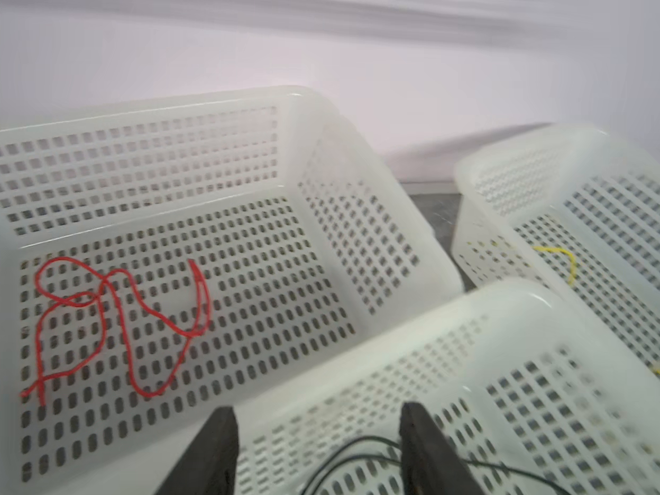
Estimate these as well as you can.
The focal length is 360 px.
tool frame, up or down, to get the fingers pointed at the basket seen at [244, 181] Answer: down
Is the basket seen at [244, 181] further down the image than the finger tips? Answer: no
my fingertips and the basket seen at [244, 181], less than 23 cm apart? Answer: no
